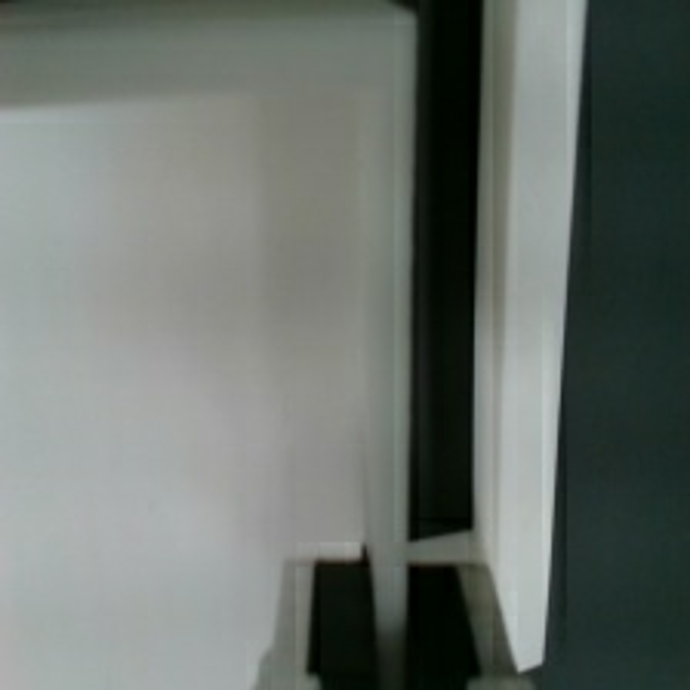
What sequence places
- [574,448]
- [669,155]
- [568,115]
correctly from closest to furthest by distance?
[568,115] → [669,155] → [574,448]

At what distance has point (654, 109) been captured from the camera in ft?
0.584

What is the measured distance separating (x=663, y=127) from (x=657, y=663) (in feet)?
0.484

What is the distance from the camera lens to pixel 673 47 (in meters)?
0.173

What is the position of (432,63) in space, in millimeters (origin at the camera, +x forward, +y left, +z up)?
(167, -28, 53)

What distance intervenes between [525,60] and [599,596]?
0.497 feet

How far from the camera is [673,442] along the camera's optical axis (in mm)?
210

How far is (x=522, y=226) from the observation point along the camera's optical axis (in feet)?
0.512

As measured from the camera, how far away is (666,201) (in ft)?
0.610

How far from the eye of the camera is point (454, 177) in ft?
0.583

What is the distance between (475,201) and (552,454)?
58mm

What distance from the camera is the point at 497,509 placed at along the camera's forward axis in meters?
0.180

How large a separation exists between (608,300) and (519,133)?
2.81 inches

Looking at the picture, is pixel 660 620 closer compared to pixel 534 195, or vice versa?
pixel 534 195

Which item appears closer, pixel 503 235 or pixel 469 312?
pixel 503 235

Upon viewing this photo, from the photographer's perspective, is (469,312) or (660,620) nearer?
(469,312)

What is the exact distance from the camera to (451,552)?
0.693 ft

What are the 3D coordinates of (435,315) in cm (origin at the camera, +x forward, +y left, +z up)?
(19.0, -3.4, 0.5)

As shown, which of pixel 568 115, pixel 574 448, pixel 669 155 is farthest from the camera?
pixel 574 448

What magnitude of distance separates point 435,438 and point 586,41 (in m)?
0.099

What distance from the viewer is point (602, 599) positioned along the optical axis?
226 millimetres

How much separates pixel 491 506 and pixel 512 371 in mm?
37

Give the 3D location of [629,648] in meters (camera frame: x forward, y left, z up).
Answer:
(0.232, -0.133, -0.083)
